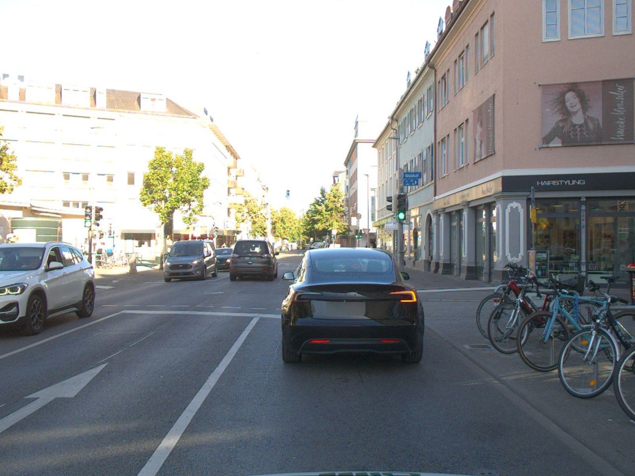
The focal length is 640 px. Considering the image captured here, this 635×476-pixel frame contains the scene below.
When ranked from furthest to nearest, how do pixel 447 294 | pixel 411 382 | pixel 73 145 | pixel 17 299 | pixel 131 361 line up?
1. pixel 73 145
2. pixel 447 294
3. pixel 17 299
4. pixel 131 361
5. pixel 411 382

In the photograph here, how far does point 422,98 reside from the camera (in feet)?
129

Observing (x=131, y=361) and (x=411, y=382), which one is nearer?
(x=411, y=382)

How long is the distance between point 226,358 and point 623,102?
18.1 meters

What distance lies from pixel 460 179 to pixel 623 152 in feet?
29.3

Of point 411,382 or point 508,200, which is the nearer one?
point 411,382

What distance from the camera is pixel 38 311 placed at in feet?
37.2

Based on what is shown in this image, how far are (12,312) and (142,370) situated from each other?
4.38m

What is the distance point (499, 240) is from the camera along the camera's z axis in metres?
22.9

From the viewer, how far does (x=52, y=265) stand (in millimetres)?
12337

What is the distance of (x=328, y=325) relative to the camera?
740 centimetres

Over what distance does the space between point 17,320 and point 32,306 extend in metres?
0.34

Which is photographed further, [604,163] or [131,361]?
[604,163]

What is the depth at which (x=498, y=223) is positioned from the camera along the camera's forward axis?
2297 centimetres

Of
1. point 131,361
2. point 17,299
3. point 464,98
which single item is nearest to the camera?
point 131,361

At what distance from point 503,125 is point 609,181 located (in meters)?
4.01

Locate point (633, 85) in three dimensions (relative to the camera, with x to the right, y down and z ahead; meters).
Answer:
(10.61, -4.90, 21.19)

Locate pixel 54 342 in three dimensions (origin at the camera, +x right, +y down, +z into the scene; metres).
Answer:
(-4.20, 1.59, 10.37)

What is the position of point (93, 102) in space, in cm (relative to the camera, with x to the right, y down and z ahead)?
(-2725, -1564, 7858)

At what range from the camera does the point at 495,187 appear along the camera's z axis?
23440 millimetres

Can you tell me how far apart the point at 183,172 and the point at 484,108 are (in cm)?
2119

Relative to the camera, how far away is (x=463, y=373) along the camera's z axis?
7676mm

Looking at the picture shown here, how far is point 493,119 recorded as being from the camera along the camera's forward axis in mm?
24104
